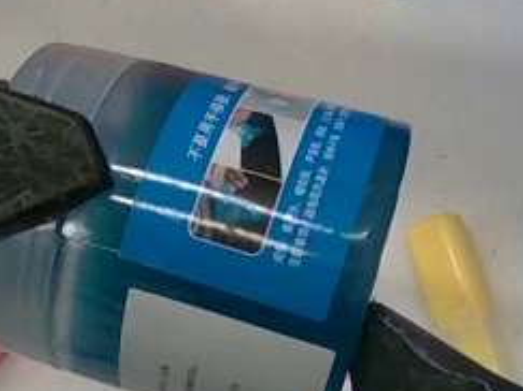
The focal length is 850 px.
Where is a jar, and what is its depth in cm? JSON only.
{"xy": [205, 288], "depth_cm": 13.4}
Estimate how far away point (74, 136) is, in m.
0.134
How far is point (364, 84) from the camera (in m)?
0.374
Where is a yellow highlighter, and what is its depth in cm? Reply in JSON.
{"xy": [444, 256], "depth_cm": 32.3}
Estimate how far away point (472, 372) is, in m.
0.108
